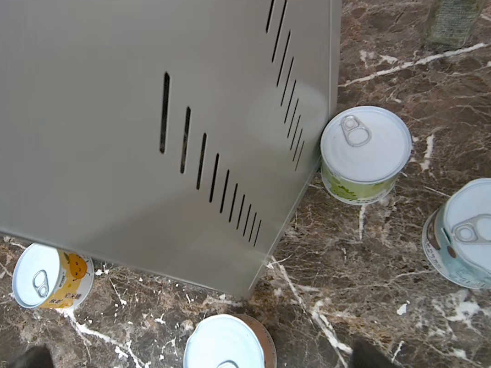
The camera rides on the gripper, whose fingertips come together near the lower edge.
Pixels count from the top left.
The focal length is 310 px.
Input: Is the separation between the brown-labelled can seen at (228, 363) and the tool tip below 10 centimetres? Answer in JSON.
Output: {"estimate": false}
